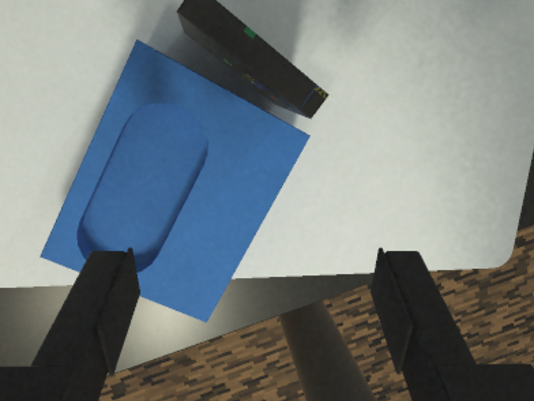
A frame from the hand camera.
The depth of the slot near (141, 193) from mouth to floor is 12 millimetres.
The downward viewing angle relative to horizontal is 72°.
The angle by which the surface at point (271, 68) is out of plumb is 90°.
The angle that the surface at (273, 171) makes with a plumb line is 90°.
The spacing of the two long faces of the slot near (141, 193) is 42 millimetres.
